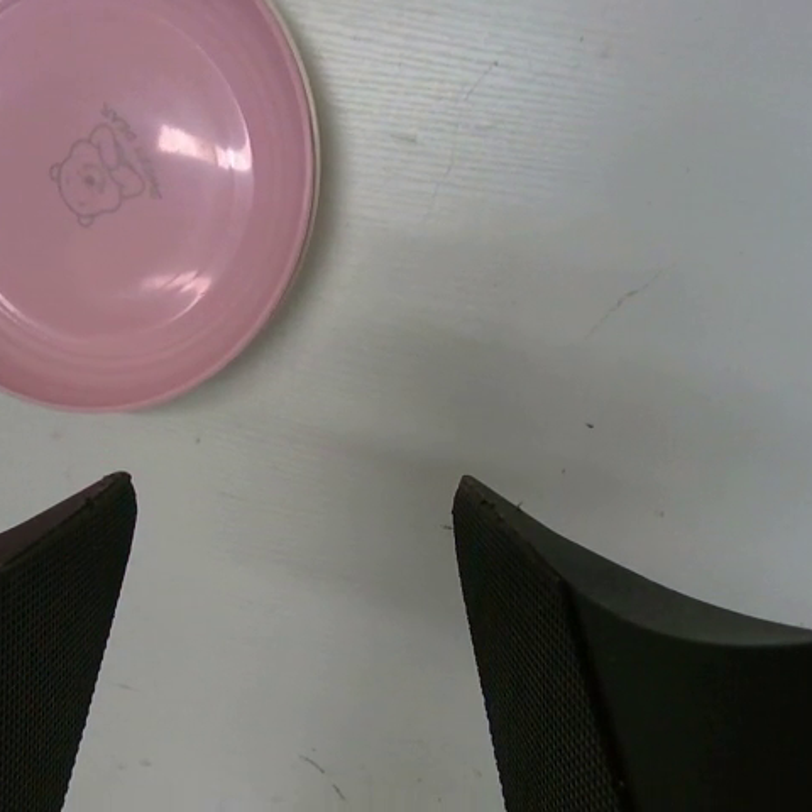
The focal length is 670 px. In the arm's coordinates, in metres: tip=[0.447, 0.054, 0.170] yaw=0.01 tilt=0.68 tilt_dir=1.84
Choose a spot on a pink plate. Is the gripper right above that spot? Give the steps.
Pink plate: pixel (85, 173)
Spot straight below the gripper: (376, 373)
Offset right in the image ~ -0.134 m
Offset up in the image ~ 0.087 m
Image right, in the arm's axes = (cos(yaw), sin(yaw)) = (cos(0.01), sin(0.01)) = (1.000, 0.010)
Image up, in the arm's axes = (-sin(yaw), cos(yaw)) = (-0.010, 1.000)
Move = offset right * image right + offset up * image up = -0.134 * (1.000, 0.010) + 0.087 * (-0.010, 1.000) = (-0.135, 0.086) m
Goal = tip + move = (0.447, 0.054) + (-0.135, 0.086) = (0.312, 0.140) m
Length of the move = sqrt((-0.135)**2 + 0.086**2) = 0.160 m
Lined up (within 0.02 m)? 0.160 >= 0.02, so no
